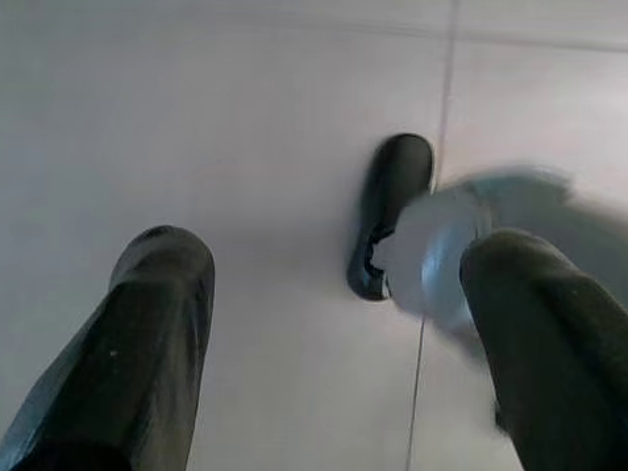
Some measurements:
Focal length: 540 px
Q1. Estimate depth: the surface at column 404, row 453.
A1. 0.659 metres

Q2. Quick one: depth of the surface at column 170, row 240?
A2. 0.096 metres

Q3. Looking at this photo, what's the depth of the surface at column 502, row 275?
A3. 0.090 metres

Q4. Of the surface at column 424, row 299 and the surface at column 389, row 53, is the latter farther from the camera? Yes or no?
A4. yes

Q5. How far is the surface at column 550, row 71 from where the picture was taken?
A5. 0.605 metres

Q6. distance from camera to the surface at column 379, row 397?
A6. 0.647 metres

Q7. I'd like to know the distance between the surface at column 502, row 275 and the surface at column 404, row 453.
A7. 0.630 metres

